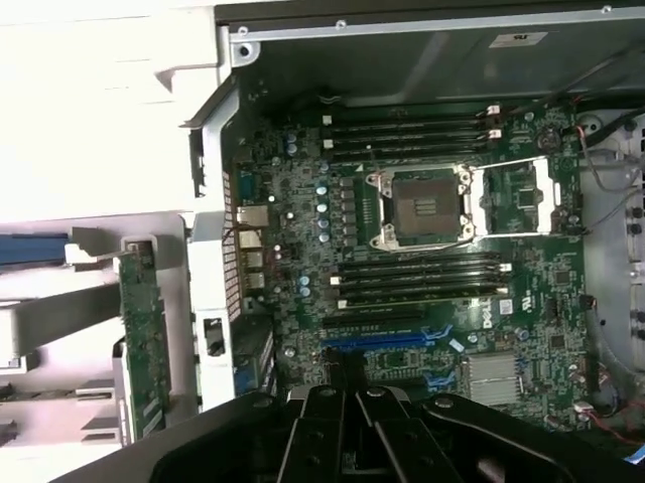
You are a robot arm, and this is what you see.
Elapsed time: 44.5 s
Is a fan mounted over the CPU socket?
No, it's uncovered.
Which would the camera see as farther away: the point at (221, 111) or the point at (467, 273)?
The point at (467, 273).
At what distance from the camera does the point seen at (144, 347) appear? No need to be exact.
31 cm.
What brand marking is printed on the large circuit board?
DELL
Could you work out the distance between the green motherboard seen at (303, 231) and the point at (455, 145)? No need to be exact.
15 cm.
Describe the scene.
An open computer case shows a large green circuit board with an exposed processor socket, memory slots and blue expansion slot parts. A black gripper reaches in from the bottom edge. On the left, a smaller green board and other parts sit on a light surface outside the case.
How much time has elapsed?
44.5 s
